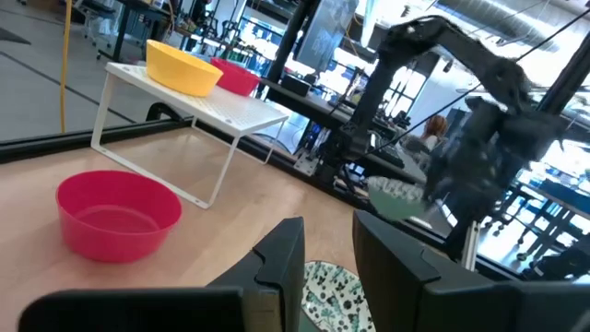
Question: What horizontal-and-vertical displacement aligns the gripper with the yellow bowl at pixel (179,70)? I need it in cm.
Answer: left 18.0 centimetres, up 4.3 centimetres

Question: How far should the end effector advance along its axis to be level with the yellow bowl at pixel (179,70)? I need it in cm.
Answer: approximately 34.9 centimetres

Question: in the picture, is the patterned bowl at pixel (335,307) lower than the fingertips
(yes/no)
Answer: yes

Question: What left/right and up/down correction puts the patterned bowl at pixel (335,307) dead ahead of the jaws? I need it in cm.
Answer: right 3.4 centimetres, down 21.9 centimetres

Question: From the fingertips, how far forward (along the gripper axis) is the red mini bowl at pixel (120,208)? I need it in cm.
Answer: approximately 22.6 centimetres

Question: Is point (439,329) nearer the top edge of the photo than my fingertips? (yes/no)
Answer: no

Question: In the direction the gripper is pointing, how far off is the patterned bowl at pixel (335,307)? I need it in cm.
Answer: approximately 17.8 centimetres

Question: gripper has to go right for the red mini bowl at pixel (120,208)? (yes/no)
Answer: no

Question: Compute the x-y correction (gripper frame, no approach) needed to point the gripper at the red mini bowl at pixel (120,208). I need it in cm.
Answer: left 22.7 centimetres, down 11.4 centimetres

